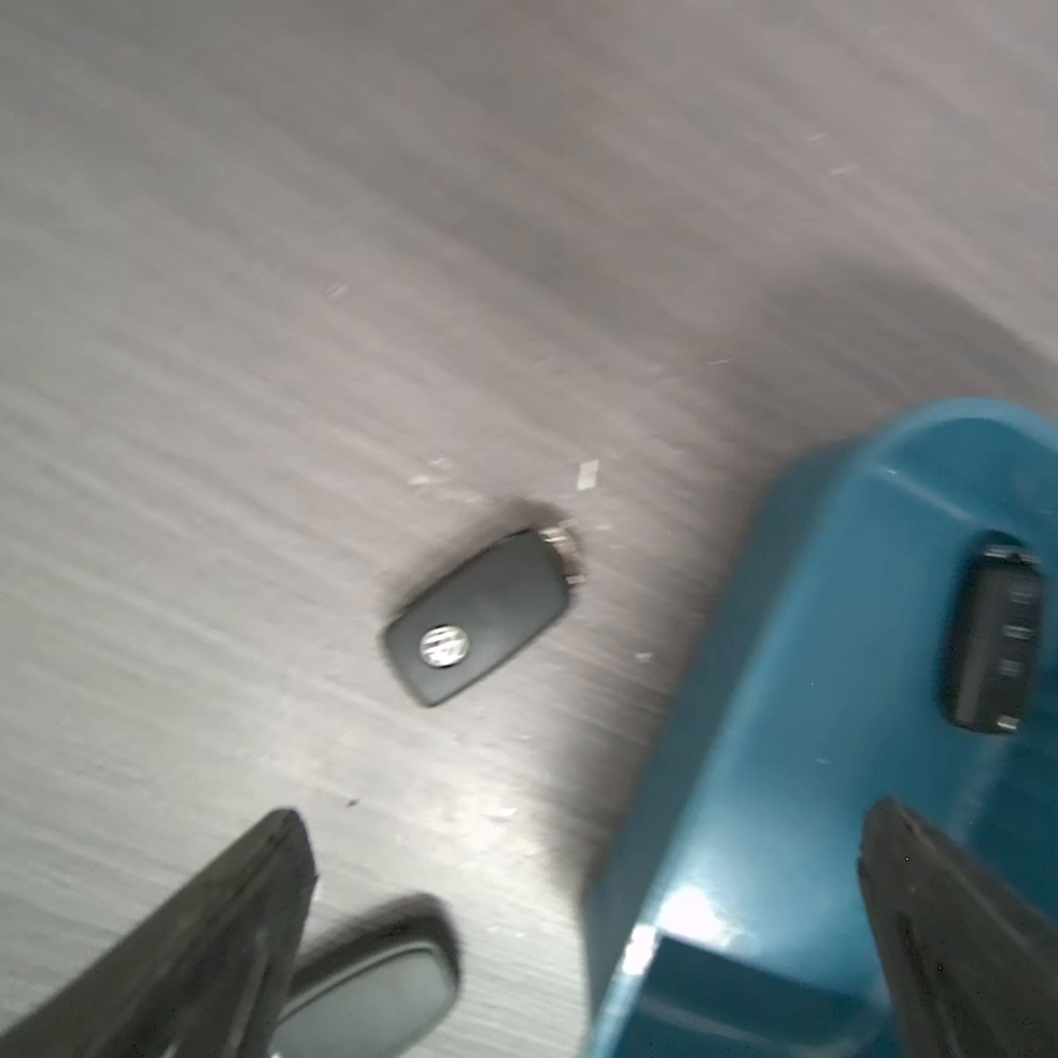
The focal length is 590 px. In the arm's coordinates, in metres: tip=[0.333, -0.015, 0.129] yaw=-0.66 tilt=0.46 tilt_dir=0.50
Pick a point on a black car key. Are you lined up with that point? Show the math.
Black car key: at (473, 619)
Where the gripper would land: (515, 655)
Error right in the image ≈ -0.014 m
Error up in the image ≈ 0.012 m
Image right, in the arm's axes = (cos(yaw), sin(yaw)) = (cos(-0.66), sin(-0.66)) = (0.790, -0.613)
Image up, in the arm's axes = (-sin(yaw), cos(yaw)) = (0.613, 0.790)
Move = error right · image right + error up · image up = -0.014 · (0.790, -0.613) + 0.012 · (0.613, 0.790) = (-0.004, 0.018) m
New position = tip + move = (0.333, -0.015) + (-0.004, 0.018) = (0.329, 0.003) m
Length of the move = √((-0.004)² + 0.018²) = 0.018 m
Lined up (within 0.02 m)? 0.018 < 0.02, so yes
